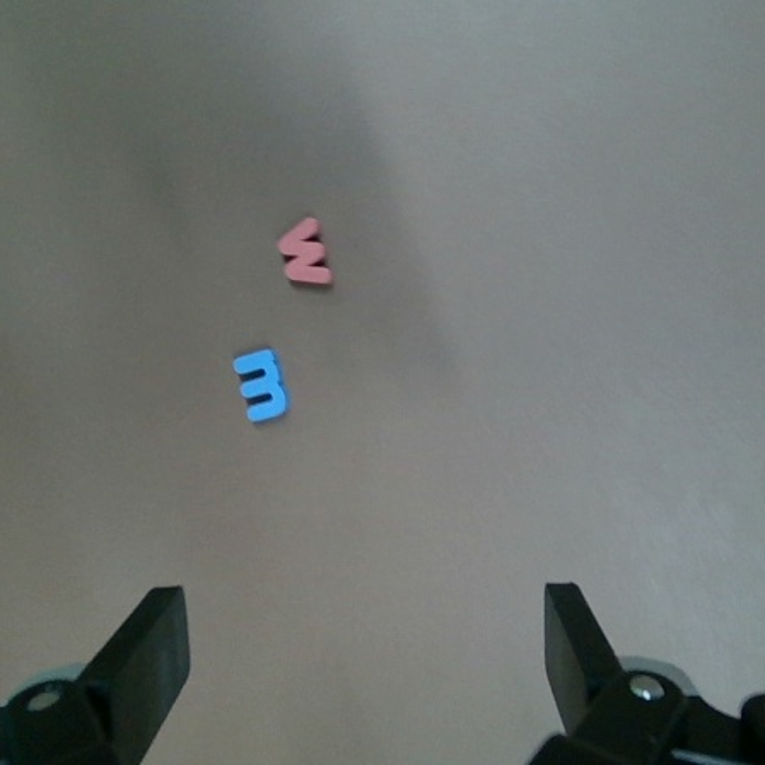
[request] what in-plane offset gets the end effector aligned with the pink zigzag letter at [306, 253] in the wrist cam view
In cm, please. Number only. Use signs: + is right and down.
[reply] -4.3, -9.3
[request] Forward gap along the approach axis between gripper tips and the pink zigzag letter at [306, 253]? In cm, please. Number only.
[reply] 20.6
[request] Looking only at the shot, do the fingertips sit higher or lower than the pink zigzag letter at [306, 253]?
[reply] lower
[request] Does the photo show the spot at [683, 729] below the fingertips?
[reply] yes
